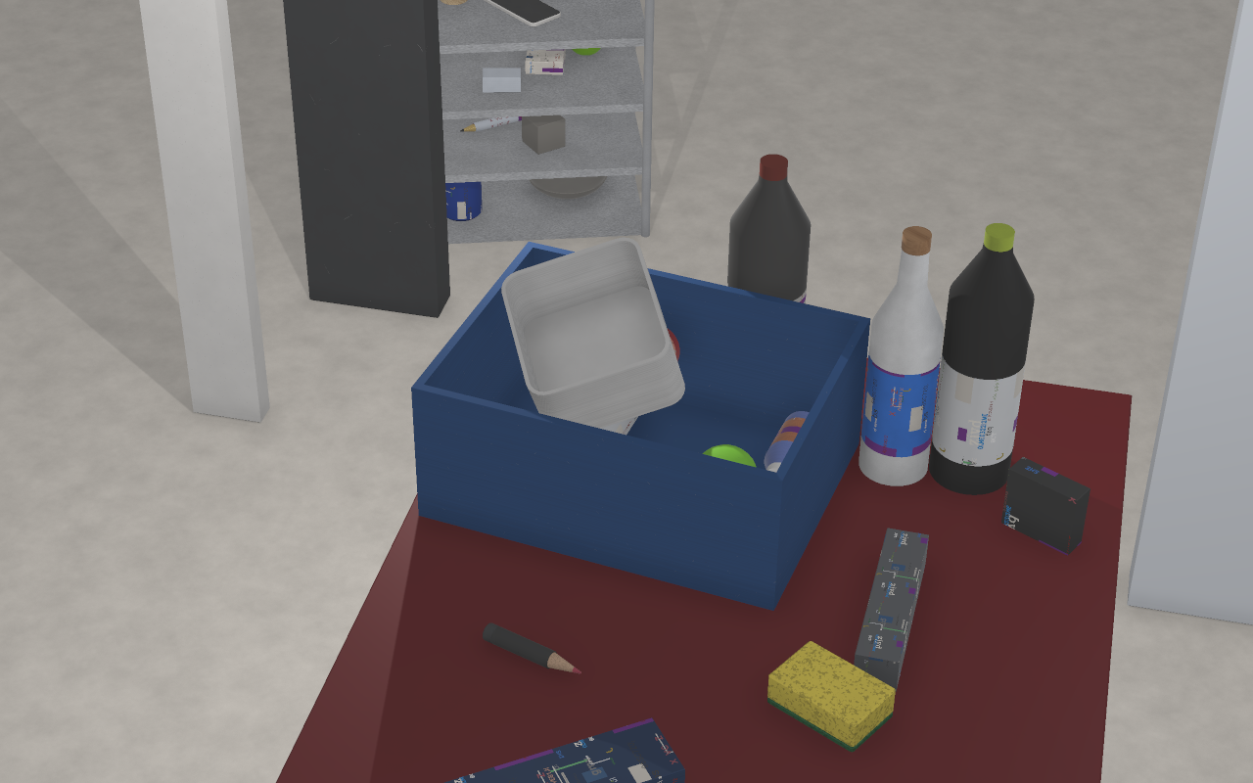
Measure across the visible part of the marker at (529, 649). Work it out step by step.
Real span ~ 10.9 cm
Opposite edges: (484, 629), (580, 672)
Span in pixels = sqrt((580 - 484)**2 + (672 - 629)**2) = 105 px
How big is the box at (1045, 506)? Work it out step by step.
Real span ~ 8.8 cm
Opposite edges: (1006, 487), (1083, 524)
Span in pixels = sqrt((1083 - 1006)**2 + (524 - 487)**2) = 85 px
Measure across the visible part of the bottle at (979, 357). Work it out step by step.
Real span ~ 8.6 cm
Opposite edges: (942, 352), (1024, 364)
Span in pixels = sqrt((1024 - 942)**2 + (364 - 352)**2) = 83 px
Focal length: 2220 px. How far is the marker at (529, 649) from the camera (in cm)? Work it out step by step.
Depth = focal length * real span / span in pixels = 2220 * 10.9 / 105 = 230.5 cm
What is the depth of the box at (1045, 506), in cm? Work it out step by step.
Depth = focal length * real span / span in pixels = 2220 * 8.8 / 85 = 229.8 cm
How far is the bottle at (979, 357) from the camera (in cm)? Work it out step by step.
Depth = focal length * real span / span in pixels = 2220 * 8.6 / 83 = 230.0 cm
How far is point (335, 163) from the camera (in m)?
3.881
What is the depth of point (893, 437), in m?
2.381
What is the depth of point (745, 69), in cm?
480.7
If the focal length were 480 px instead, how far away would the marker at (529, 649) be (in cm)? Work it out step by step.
Depth = focal length * real span / span in pixels = 480 * 10.9 / 105 = 49.8 cm
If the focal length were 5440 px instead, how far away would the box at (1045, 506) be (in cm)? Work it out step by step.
Depth = focal length * real span / span in pixels = 5440 * 8.8 / 85 = 563.2 cm
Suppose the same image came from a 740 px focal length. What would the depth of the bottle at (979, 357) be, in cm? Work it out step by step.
Depth = focal length * real span / span in pixels = 740 * 8.6 / 83 = 76.7 cm
